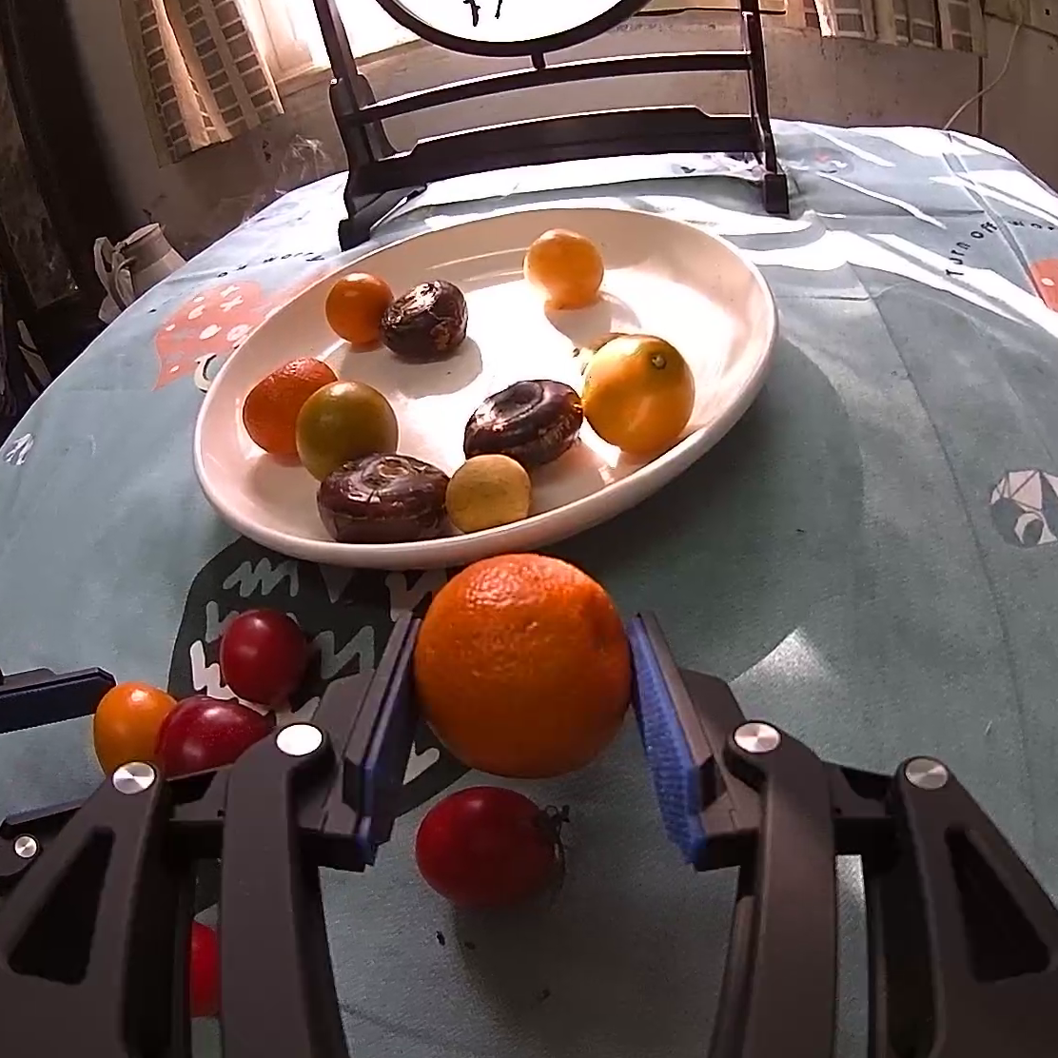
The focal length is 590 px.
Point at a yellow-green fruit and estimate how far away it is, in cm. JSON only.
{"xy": [488, 488], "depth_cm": 17.0}
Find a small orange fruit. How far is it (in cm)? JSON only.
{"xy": [519, 659], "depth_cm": 9.6}
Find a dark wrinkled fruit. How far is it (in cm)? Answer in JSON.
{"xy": [382, 497], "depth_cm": 17.0}
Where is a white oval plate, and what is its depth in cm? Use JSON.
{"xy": [683, 286], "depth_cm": 27.0}
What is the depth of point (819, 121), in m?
0.815
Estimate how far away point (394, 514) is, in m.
0.167
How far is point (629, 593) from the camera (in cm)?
16.8
